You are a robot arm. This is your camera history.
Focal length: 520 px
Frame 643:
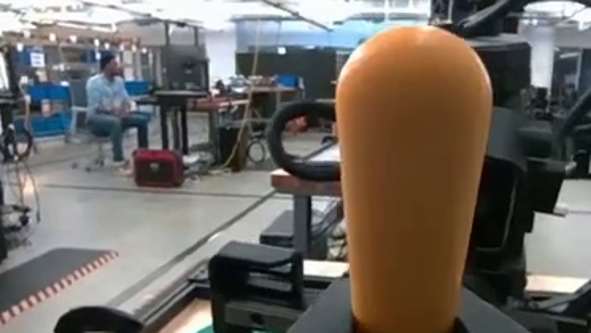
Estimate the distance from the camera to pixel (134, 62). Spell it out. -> six hundred centimetres
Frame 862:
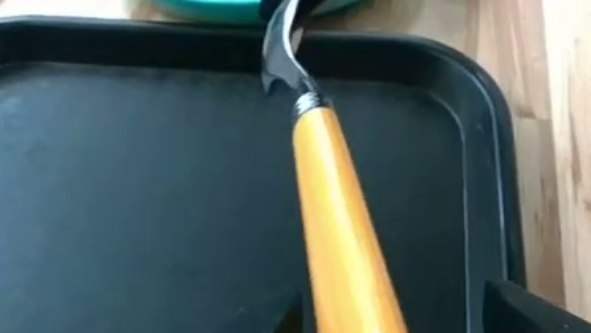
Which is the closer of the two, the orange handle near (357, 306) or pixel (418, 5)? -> the orange handle near (357, 306)
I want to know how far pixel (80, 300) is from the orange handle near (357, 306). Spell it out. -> twenty-one centimetres
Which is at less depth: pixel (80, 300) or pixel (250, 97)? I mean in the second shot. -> pixel (80, 300)
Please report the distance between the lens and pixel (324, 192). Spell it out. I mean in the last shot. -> ten centimetres
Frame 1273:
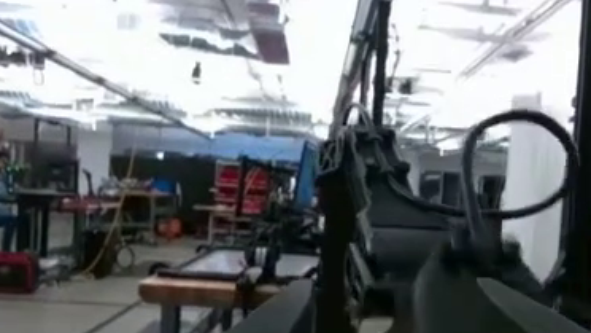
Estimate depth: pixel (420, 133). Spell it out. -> five hundred forty-eight centimetres
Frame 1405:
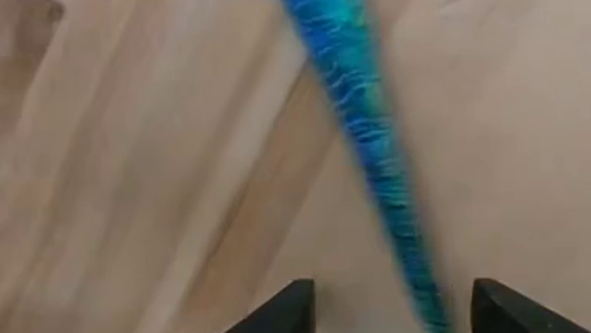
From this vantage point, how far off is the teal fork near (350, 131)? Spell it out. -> eleven centimetres
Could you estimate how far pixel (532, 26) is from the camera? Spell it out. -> eleven centimetres
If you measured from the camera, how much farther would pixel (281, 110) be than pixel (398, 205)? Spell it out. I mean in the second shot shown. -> five centimetres
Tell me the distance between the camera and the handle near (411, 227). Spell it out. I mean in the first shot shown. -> seven centimetres
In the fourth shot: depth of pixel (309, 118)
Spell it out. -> eleven centimetres
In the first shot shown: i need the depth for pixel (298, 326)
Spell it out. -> eight centimetres
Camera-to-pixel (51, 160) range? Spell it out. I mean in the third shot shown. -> five hundred seventy-five centimetres
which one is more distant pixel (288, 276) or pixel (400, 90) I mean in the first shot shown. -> pixel (288, 276)
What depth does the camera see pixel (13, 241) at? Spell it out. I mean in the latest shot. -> eleven centimetres
